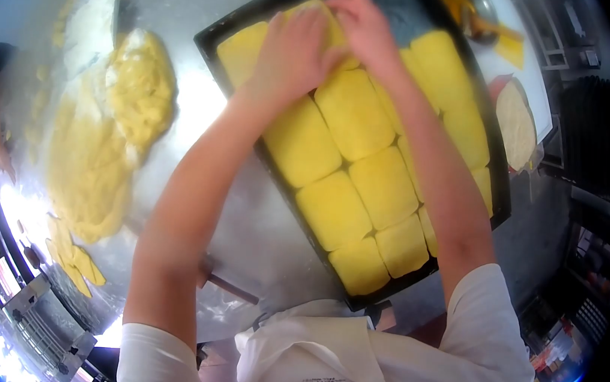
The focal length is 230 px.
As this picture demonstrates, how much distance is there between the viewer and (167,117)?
0.327m

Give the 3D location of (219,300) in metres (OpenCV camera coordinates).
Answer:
(-0.192, 0.258, 0.467)

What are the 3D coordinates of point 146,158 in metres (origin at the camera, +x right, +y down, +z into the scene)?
(-0.294, -0.057, 0.352)

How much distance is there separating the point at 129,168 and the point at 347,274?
469 millimetres

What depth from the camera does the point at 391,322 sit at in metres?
0.744

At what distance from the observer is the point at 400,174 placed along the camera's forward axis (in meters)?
0.367

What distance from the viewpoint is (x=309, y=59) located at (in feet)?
0.827

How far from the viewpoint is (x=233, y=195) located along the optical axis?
1.343ft

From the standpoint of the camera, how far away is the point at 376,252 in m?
0.414

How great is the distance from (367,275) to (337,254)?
0.083 m

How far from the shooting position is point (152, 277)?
7.17 inches

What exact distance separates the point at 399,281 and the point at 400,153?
26.1 cm

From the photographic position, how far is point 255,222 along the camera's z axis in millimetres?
420

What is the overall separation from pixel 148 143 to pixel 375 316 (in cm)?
82.9

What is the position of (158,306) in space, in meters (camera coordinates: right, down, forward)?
(-0.141, 0.118, 0.174)

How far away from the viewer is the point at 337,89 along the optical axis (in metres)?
0.326
